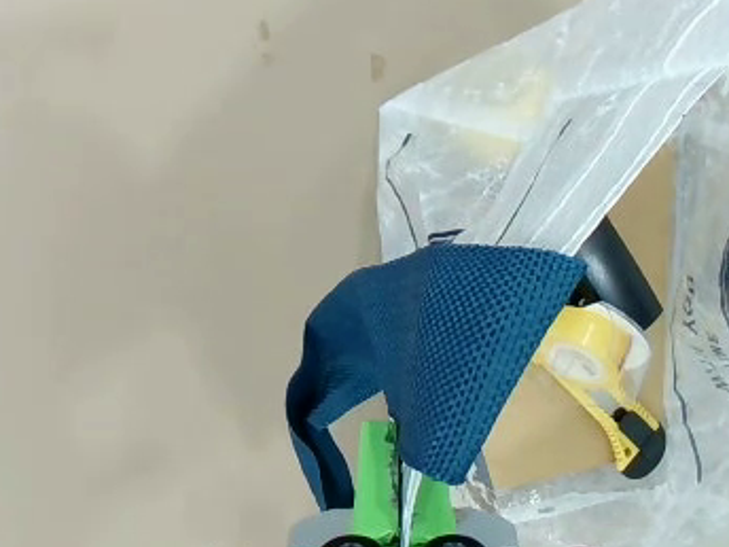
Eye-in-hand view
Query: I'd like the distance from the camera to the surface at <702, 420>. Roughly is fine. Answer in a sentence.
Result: I'd estimate 0.38 meters.
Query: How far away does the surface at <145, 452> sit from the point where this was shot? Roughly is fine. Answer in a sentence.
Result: It's roughly 0.39 meters from the lens.
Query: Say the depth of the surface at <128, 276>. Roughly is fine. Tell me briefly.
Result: 0.38 meters from the camera.
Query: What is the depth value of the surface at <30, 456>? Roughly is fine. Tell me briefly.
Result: Somewhere near 0.38 meters.
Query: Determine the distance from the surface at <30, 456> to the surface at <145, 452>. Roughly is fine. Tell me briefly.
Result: About 0.06 meters, straight-line.
